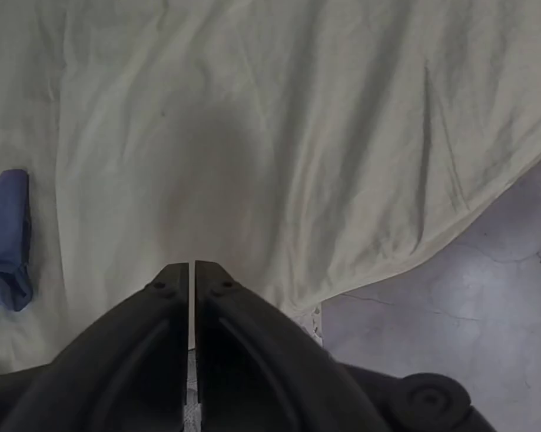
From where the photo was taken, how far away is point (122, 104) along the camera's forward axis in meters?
0.283

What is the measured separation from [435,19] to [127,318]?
27.1 cm

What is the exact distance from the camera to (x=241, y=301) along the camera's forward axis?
0.090 metres

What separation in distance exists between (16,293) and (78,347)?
1.080 ft

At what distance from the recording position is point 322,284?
0.760 feet

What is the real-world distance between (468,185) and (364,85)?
10.1 cm

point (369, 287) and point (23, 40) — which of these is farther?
point (369, 287)

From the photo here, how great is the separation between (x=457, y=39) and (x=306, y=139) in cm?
14.0

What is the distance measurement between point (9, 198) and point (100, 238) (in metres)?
0.137

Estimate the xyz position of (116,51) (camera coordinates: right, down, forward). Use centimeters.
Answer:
(-15.9, -17.0, 29.2)

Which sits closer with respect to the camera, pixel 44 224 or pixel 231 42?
pixel 231 42

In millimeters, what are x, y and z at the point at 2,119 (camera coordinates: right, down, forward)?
(-374, -120, 350)

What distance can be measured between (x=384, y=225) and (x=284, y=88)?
0.124 metres

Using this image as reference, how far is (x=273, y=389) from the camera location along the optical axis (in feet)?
0.223

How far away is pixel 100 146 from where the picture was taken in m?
0.287

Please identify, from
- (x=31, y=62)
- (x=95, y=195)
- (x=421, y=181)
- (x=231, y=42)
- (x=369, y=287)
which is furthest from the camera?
(x=369, y=287)

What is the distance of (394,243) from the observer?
0.220m

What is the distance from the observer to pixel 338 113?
23.0 centimetres

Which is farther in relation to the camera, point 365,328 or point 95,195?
point 365,328

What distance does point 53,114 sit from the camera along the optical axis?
31.4 centimetres

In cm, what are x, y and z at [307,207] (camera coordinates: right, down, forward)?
(2.6, -0.6, 23.4)

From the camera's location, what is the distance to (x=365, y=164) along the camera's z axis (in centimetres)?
22.4

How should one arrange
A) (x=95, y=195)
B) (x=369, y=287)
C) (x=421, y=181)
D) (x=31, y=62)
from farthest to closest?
1. (x=369, y=287)
2. (x=31, y=62)
3. (x=95, y=195)
4. (x=421, y=181)
